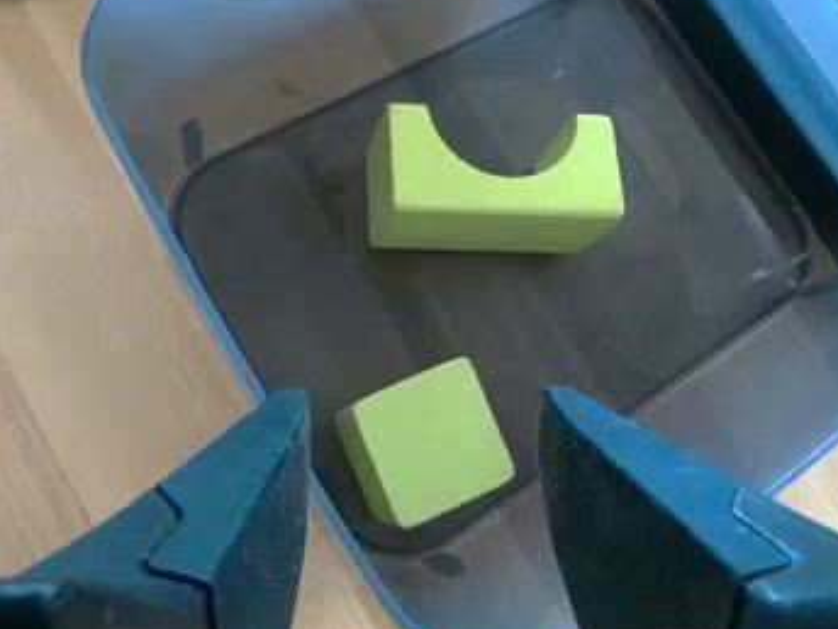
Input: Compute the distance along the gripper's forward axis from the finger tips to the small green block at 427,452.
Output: 5.8 centimetres ahead.
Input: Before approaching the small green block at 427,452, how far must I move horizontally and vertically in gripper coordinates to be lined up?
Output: Move 0.5 centimetres to the right and 4.1 centimetres down.
